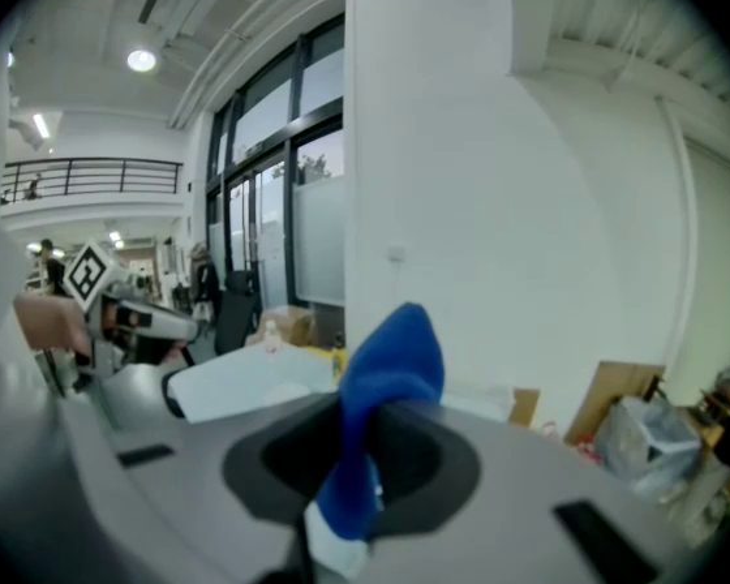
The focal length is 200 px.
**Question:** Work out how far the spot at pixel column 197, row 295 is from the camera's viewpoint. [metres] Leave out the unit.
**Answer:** 2.406

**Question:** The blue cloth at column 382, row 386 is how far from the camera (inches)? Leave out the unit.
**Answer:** 3.7

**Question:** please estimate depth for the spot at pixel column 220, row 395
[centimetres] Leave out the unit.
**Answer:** 54.6

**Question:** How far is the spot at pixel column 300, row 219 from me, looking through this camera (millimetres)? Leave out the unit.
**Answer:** 2008

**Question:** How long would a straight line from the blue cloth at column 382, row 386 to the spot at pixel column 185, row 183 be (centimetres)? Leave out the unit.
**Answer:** 521.8

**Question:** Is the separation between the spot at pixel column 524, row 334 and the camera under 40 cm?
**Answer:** No

